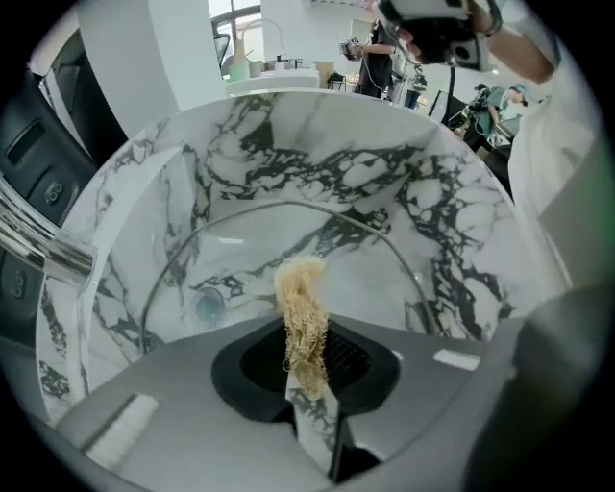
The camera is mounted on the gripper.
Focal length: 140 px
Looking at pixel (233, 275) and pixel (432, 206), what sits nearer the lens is pixel (432, 206).
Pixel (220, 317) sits 16.5 cm from the camera.
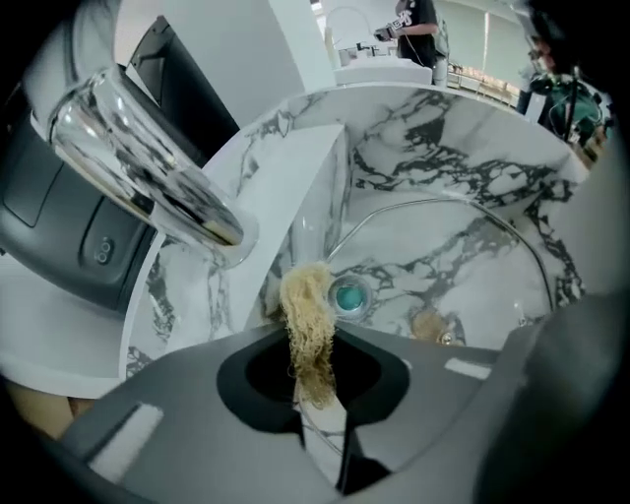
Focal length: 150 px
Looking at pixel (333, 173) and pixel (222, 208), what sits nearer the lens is pixel (222, 208).
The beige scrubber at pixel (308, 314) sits 8.6 cm from the camera.
